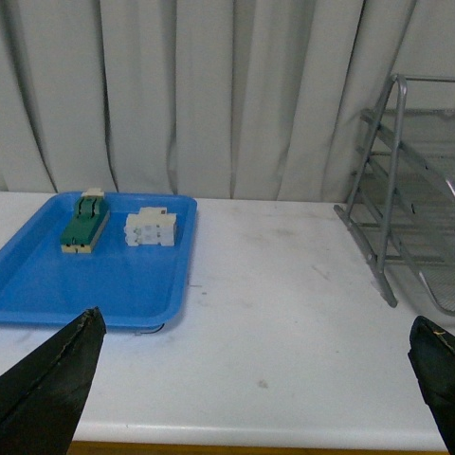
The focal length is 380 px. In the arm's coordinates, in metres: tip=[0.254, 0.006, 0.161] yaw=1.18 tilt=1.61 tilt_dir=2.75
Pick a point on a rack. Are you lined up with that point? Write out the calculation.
Rack: at (393, 190)
Spot straight below the gripper: below the picture
Offset right in the picture ≈ 0.219 m
Offset up in the picture ≈ 0.369 m
Picture right, in the arm's axes = (cos(yaw), sin(yaw)) = (cos(1.18), sin(1.18)) = (0.381, 0.925)
Picture up, in the arm's axes = (-sin(yaw), cos(yaw)) = (-0.925, 0.381)
Move = offset right · picture right + offset up · picture up = 0.219 · (0.381, 0.925) + 0.369 · (-0.925, 0.381) = (-0.258, 0.343) m
Target = tip + move = (0.254, 0.006) + (-0.258, 0.343) = (-0.004, 0.349) m
Distance to move = √((-0.258)² + 0.343²) = 0.429 m
Lined up (within 0.02 m)? 0.429 ≥ 0.02, so no
